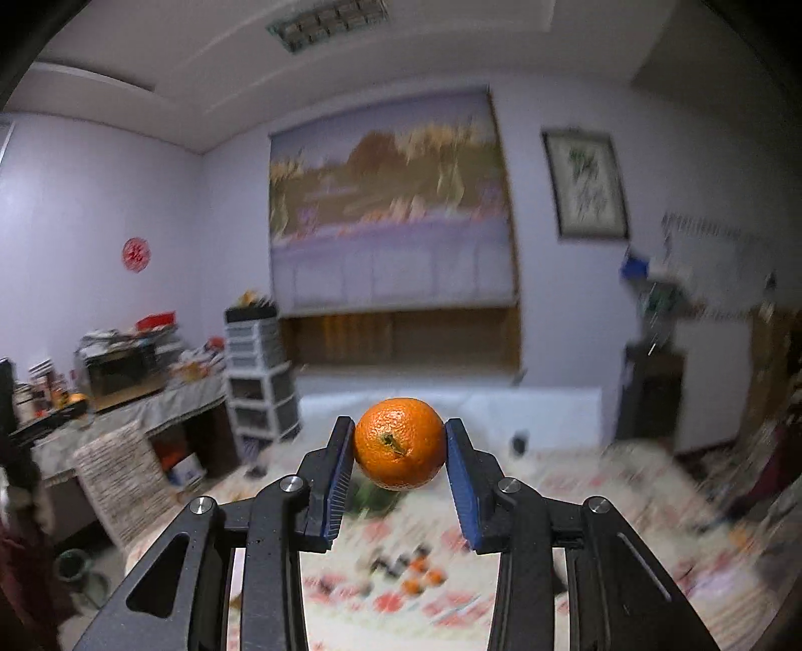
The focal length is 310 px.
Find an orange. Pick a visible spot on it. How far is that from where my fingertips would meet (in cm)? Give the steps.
Where the fingertips would meet: pixel (398, 430), depth ≈ 12.9 cm
Orange: pixel (399, 437), depth ≈ 10.5 cm
Ahead = object depth - fingertip depth = 10.5 - 12.9 = -2.4 cm
Right of the fingertips ≈ 0.0 cm
Down from the fingertips ≈ -0.4 cm
Straight-line distance = √(ahead² + right² + down²) = √((-2.4)² + 0.0² + (-0.4)²) = 2.4 cm
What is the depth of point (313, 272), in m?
1.862
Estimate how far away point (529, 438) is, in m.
1.156
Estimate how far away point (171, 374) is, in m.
1.560
